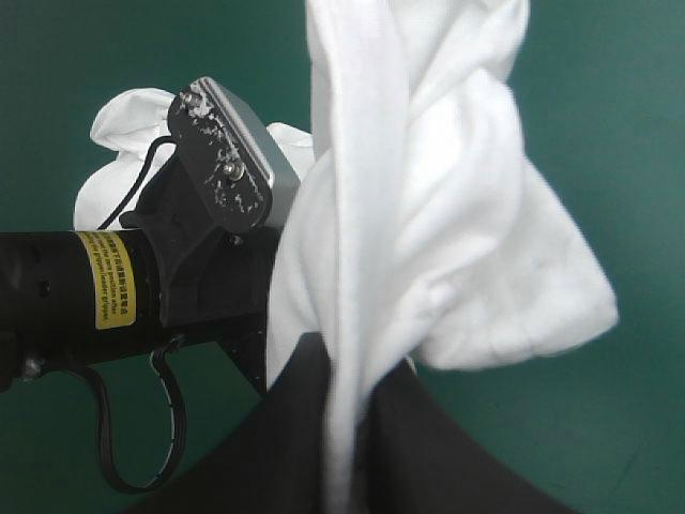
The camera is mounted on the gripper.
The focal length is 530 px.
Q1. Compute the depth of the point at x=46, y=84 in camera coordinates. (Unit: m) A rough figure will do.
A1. 0.55

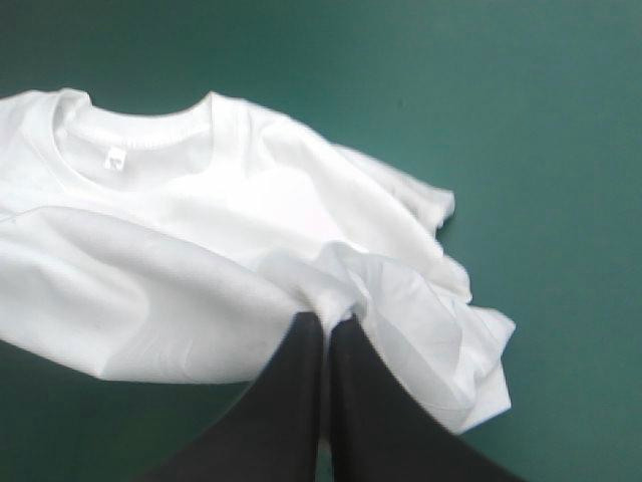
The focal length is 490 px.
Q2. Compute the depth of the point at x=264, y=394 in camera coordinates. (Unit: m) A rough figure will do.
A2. 0.08

